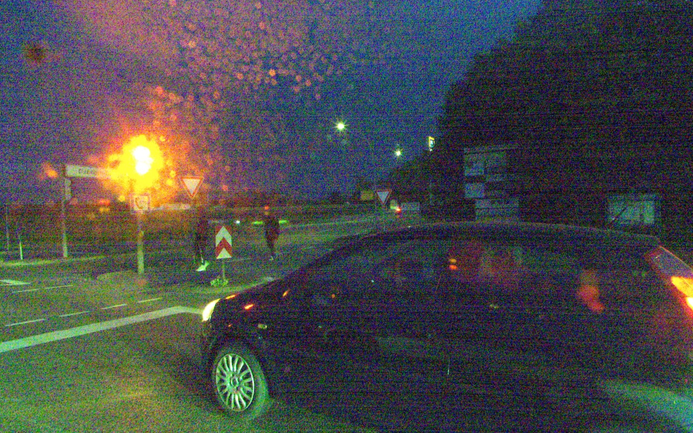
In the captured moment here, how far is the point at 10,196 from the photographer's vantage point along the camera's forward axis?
1111 inches

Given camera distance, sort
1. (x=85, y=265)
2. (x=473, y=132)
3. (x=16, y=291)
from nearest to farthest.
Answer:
(x=16, y=291)
(x=85, y=265)
(x=473, y=132)

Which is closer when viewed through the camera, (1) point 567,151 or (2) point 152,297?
(2) point 152,297

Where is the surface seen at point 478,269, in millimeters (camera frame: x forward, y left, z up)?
(2418, -776, -298)

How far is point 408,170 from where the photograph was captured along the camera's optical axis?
5431 centimetres

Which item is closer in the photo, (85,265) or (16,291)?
(16,291)

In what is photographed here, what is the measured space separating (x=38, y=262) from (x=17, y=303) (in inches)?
381

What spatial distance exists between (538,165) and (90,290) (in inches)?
744

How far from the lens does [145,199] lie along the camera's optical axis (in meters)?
12.1

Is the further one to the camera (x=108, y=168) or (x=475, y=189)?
(x=475, y=189)

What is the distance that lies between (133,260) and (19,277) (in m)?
4.63

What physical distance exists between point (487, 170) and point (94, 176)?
2457 centimetres

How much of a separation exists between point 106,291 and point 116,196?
132 inches

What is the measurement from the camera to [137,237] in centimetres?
3248

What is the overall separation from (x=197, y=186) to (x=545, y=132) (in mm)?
16938

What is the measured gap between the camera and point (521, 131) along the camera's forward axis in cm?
2455

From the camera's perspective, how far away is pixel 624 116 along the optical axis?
21.4 metres

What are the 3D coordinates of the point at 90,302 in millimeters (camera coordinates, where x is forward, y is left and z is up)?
(8007, 4931, -1591)

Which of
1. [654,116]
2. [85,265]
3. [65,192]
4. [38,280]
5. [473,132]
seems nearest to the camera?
[38,280]

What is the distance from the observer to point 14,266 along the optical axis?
1472 cm

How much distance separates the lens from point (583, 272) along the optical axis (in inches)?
89.3

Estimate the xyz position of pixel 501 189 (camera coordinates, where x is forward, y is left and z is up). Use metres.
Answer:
(25.40, -9.53, 1.59)

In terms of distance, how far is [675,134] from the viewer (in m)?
20.1
